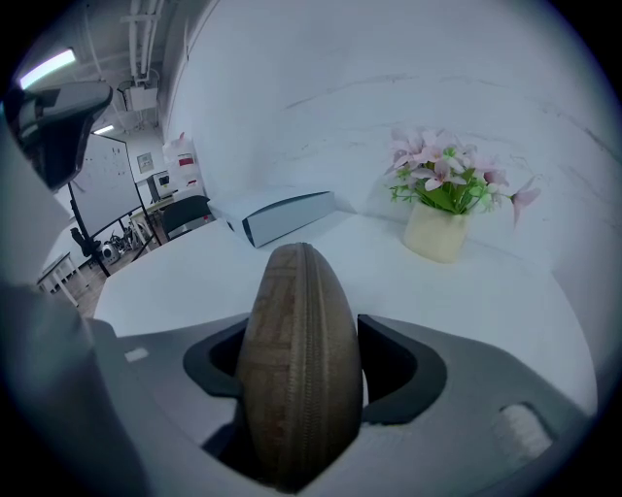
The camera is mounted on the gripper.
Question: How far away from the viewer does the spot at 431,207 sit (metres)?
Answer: 0.165 metres

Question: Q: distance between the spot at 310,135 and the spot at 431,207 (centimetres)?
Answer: 34.6 centimetres

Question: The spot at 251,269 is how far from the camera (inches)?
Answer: 8.3 inches

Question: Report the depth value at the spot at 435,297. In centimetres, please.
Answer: 13.5 centimetres

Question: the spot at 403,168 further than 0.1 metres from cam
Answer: Yes

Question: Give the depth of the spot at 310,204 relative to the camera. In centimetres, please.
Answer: 31.4 centimetres

